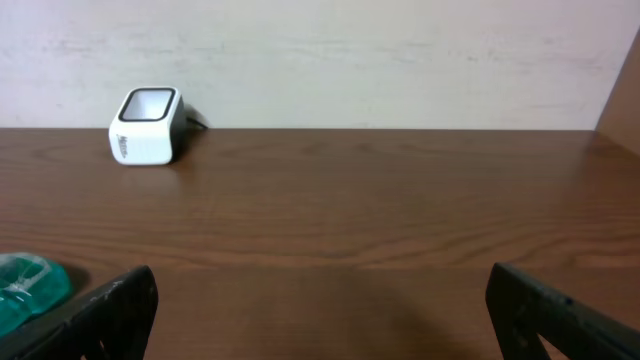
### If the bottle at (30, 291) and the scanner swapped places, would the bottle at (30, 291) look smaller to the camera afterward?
yes

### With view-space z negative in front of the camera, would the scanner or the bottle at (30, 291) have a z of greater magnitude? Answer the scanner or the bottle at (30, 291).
the scanner

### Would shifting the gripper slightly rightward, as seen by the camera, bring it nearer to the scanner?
no

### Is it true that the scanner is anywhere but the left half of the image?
no

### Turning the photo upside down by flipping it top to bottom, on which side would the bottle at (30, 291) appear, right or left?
left

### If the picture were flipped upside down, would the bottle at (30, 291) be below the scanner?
no

